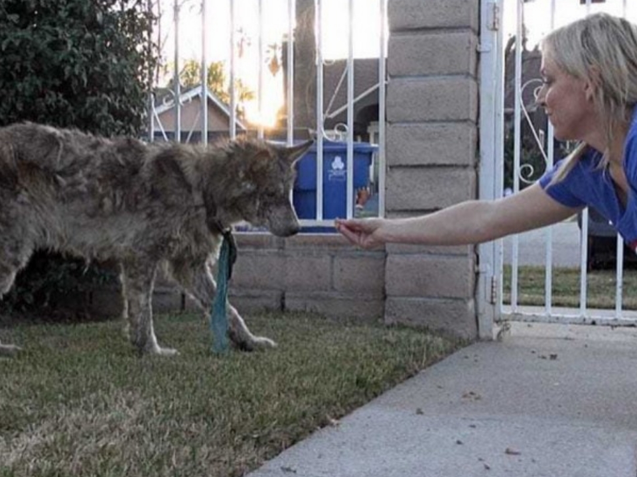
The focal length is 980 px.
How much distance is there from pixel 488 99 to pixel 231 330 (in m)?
2.19

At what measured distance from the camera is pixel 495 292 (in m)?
6.22

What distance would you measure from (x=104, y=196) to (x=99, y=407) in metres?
1.93

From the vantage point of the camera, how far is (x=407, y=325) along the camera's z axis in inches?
243

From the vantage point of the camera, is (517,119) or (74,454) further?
(517,119)

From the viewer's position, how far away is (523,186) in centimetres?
735

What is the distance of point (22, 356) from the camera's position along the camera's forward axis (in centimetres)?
508

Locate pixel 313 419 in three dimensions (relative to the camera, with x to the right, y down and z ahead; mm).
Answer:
(-19, 697, 3798)

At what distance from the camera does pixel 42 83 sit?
6.20 meters

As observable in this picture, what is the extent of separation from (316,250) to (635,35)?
3.53 m

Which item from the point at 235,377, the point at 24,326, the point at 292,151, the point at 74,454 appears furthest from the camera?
the point at 24,326

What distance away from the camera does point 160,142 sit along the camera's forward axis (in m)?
5.80

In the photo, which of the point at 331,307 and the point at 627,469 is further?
the point at 331,307

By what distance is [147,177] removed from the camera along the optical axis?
17.9ft

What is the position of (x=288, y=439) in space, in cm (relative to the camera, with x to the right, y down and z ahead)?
(-11, 73, 356)

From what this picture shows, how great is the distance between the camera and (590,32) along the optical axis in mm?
3274

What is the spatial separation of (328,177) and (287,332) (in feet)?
4.58

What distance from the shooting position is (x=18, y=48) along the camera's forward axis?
239 inches

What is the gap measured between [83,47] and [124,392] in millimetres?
2973

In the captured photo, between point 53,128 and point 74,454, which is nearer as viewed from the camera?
point 74,454

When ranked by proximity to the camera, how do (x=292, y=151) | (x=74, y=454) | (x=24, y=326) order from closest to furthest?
(x=74, y=454)
(x=292, y=151)
(x=24, y=326)

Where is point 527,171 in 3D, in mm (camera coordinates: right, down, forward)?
(1436, -459, 6753)

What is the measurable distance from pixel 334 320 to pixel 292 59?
1.78 metres
